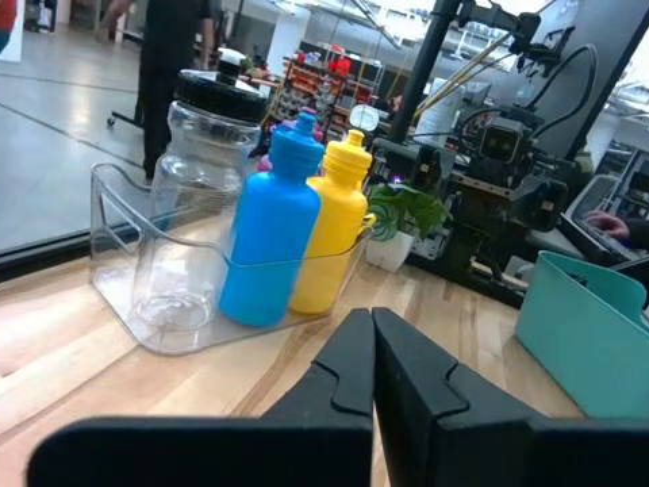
Along the camera's viewing axis, the spot at x=202, y=306 is 349 mm out.
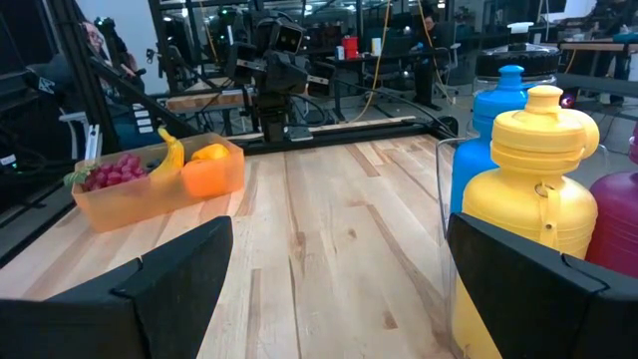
Along the camera's viewing axis, the orange tray at pixel x=131, y=204 is 482 mm out.
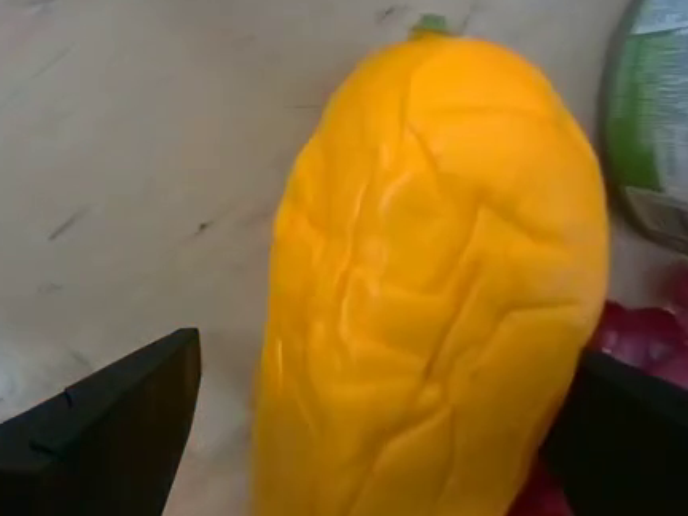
Along the camera's viewing axis, the spot at x=125, y=290 is 104 mm out.
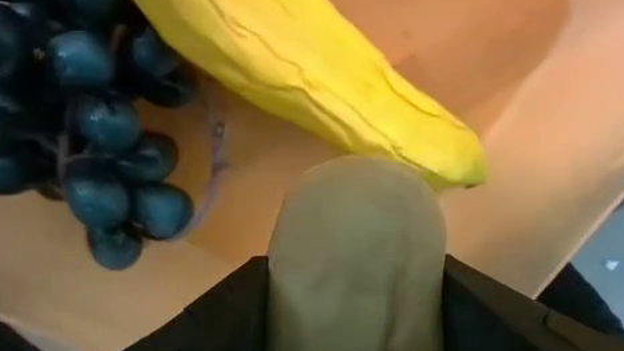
Along the camera's viewing axis, the spot at x=600, y=133 is 186 mm out.
